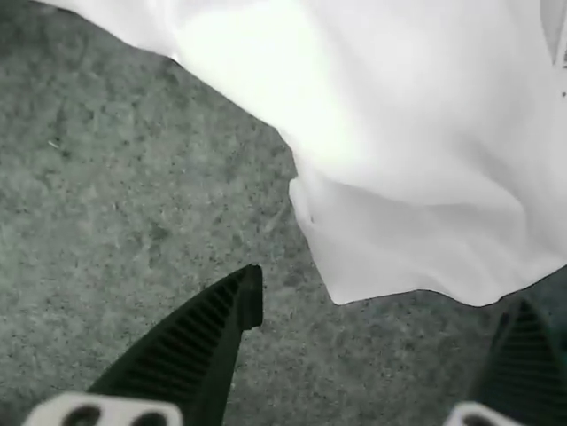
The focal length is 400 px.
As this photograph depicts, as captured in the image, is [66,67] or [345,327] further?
[345,327]

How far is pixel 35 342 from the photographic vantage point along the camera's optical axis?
181 mm

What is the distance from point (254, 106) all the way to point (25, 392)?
0.571ft

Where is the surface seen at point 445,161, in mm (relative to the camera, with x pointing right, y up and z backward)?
(59, 20, -155)

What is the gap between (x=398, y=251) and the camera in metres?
0.149

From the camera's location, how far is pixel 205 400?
83 mm

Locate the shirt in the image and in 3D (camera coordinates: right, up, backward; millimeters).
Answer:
[399,133], at (41, 30, -152)

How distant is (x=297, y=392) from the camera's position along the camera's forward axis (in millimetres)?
197

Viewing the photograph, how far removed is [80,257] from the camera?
0.168 meters

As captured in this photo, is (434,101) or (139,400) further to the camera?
(434,101)

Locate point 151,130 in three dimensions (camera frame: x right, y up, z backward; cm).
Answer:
(-5.3, 3.2, -15.2)

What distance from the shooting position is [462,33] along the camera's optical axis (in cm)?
14.3

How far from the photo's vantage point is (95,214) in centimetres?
16.2

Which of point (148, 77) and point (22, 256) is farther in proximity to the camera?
point (22, 256)

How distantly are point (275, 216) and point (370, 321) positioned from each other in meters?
0.069

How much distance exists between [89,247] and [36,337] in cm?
5.4

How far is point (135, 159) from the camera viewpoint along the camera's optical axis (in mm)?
156

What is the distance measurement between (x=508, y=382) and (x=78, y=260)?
0.160 metres
